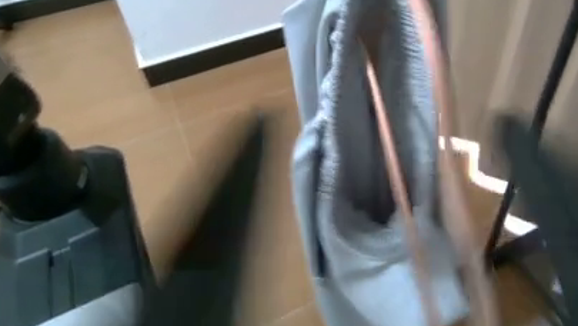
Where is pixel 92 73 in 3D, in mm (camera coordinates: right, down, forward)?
(-859, -398, 2153)

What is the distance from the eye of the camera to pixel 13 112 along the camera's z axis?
1.438ft

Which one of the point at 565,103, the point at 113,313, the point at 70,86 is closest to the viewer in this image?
the point at 113,313

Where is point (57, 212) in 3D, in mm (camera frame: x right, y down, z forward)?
(-239, 51, 521)

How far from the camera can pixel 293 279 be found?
1.312 meters

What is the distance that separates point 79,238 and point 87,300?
0.080 meters

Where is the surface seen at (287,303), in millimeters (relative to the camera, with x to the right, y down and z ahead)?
(2, 379, 1273)

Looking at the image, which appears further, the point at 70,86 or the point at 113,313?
the point at 70,86

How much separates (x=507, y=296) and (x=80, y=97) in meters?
1.806

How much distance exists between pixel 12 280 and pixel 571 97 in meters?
0.922

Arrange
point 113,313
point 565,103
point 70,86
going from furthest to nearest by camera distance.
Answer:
point 70,86
point 565,103
point 113,313

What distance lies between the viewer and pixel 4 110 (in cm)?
43.0

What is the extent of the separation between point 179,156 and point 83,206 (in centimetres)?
121.1

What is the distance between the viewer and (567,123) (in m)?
0.877

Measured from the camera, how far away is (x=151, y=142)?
5.929 feet

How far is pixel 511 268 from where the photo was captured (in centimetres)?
107.7

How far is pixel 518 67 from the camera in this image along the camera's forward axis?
917 mm

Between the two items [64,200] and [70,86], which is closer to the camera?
[64,200]

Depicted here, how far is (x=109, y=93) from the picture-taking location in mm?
2036

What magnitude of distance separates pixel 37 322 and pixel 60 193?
0.130 metres

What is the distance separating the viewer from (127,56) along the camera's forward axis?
7.210 feet

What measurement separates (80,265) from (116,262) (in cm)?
3.3
